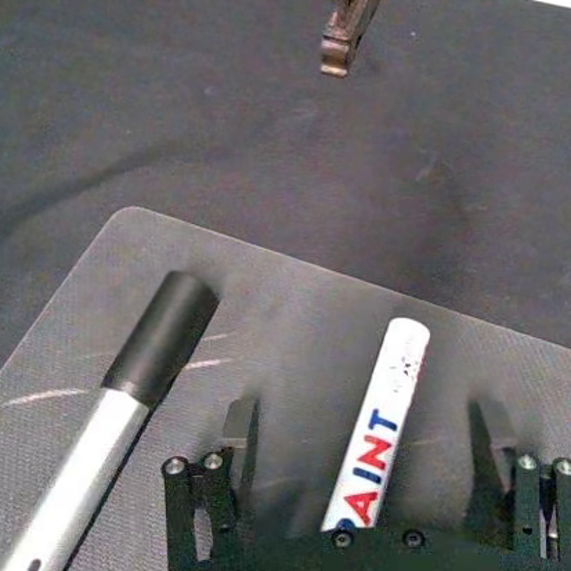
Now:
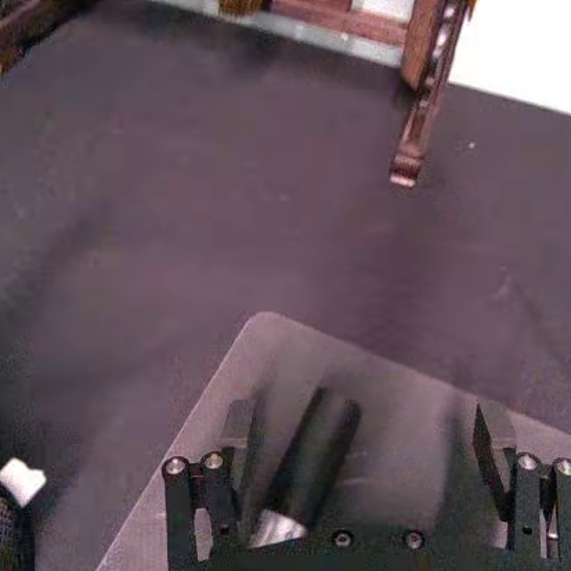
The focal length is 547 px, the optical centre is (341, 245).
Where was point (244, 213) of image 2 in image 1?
[164, 108]
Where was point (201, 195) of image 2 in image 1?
[121, 92]
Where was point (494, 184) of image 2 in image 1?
[431, 71]
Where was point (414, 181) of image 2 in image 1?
[345, 70]
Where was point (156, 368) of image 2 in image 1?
[61, 255]
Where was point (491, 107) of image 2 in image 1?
out of view
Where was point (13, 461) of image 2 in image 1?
out of view
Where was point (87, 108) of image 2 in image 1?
[12, 12]
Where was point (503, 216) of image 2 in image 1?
[438, 102]
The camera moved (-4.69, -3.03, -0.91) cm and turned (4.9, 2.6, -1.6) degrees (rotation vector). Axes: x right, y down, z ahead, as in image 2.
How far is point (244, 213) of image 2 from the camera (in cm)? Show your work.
Match in image 1: (164, 108)
Lens distortion: small
Without the rotation = (164, 108) rotated by (-4.9, -2.6, 1.6) degrees = (143, 150)
Shift in x = 143 - 244 = -101 px
Pixels from centre = 143 - 341 = -198 px
Depth = (focal length · move right - pixels from centre · move ahead) / shift = (547 · (-4.69) - (-198) · (-0.91)) / (-101) = (-2565.43 - 180.18) / (-101) = -2745.61 / (-101) = 27.2 cm
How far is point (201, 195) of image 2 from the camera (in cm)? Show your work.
Match in image 1: (121, 92)
Lens distortion: small
Without the rotation = (121, 92) rotated by (-4.9, -2.6, 1.6) degrees = (100, 133)
Shift in x = 100 - 201 = -101 px
Pixels from centre = 100 - 341 = -241 px
Depth = (focal length · move right - pixels from centre · move ahead) / shift = (547 · (-4.69) - (-241) · (-0.91)) / (-101) = (-2565.43 - 219.31) / (-101) = -2784.74 / (-101) = 27.6 cm
